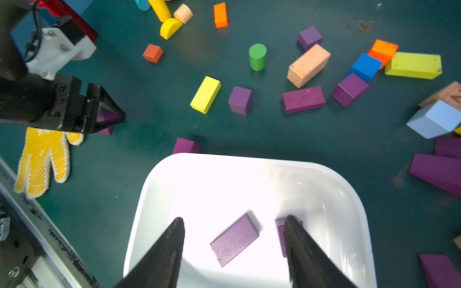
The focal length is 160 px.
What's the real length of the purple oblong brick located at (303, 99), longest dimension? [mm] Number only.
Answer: 61
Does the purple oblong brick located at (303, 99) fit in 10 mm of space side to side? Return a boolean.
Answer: False
